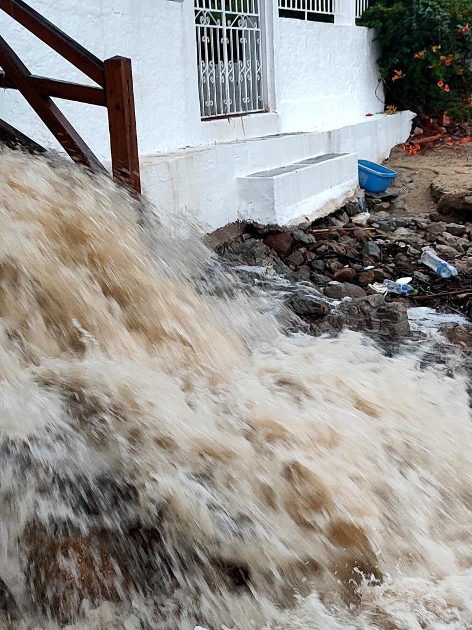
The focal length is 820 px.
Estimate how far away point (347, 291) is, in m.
6.863
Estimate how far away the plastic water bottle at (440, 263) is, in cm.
748.0
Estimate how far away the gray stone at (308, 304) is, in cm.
593.8
